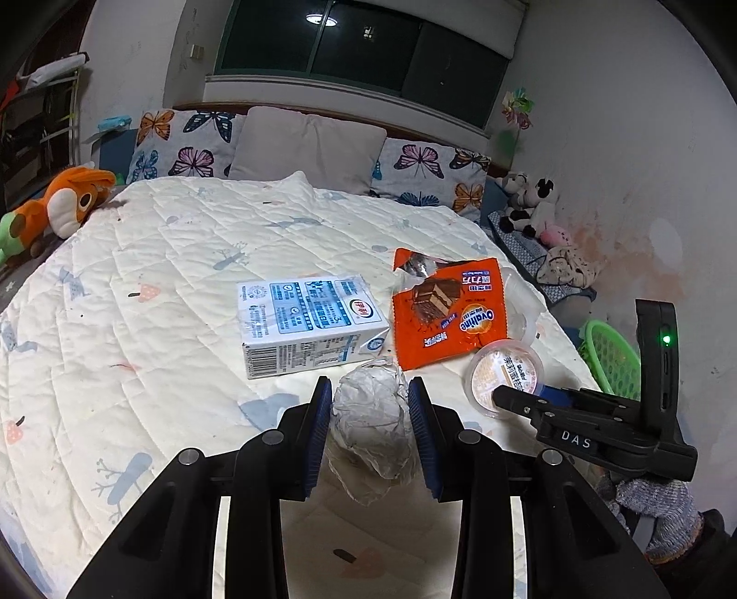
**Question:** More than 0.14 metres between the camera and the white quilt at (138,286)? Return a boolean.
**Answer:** true

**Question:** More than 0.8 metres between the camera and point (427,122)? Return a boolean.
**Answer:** true

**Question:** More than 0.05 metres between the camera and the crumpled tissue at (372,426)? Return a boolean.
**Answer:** true

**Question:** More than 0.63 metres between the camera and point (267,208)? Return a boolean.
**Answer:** false

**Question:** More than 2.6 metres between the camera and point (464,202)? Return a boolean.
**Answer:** false

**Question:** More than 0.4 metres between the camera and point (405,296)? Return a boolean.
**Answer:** false

